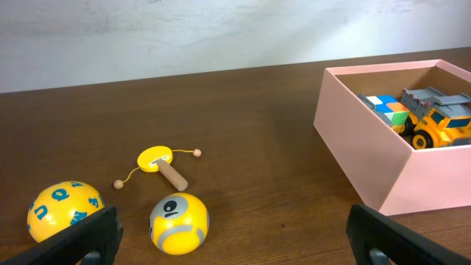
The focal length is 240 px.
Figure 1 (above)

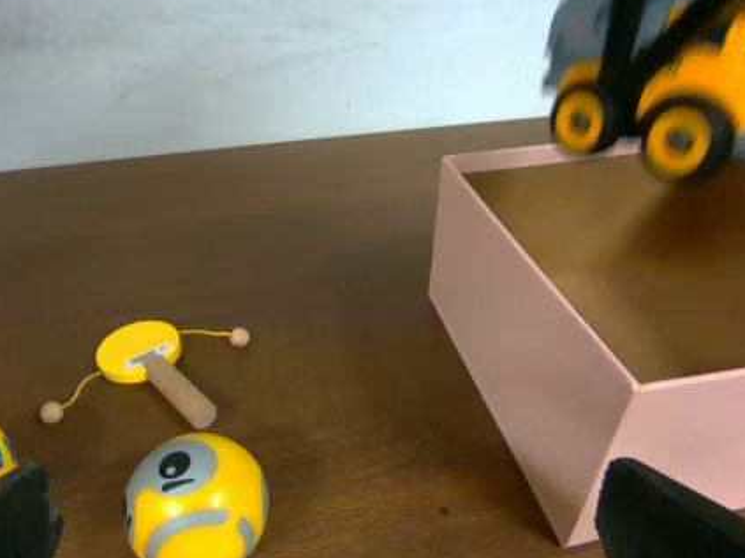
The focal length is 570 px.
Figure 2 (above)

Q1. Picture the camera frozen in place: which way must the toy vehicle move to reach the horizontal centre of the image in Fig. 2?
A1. left

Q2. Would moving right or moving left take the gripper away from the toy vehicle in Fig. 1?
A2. left

